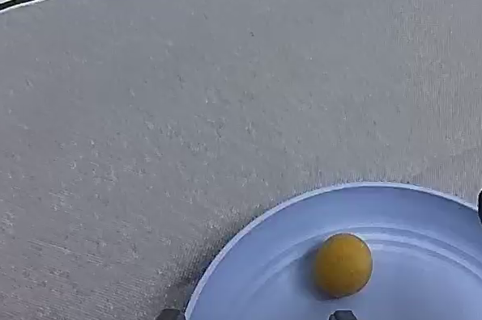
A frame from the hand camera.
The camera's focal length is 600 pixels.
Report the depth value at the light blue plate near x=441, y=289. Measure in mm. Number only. 283
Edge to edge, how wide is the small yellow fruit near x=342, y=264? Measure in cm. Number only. 2.6
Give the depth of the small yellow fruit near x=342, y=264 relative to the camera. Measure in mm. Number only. 262
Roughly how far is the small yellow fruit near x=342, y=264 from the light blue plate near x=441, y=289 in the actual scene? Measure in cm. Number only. 5.9
